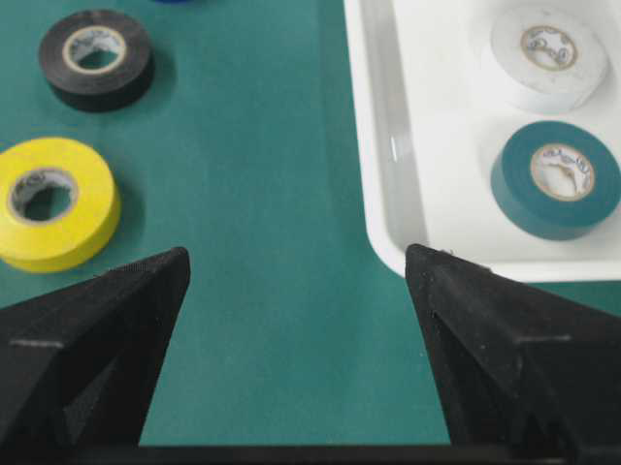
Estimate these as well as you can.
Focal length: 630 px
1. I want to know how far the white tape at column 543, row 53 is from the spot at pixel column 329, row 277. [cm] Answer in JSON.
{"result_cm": 21.3}
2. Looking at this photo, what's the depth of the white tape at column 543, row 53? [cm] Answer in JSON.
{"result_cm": 40.9}
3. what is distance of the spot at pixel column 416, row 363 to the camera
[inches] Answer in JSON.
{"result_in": 12.7}
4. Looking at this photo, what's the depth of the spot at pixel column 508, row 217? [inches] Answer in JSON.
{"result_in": 14.1}
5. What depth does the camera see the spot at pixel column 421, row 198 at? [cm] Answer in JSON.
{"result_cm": 36.3}
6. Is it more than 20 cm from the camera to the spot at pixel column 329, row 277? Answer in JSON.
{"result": true}
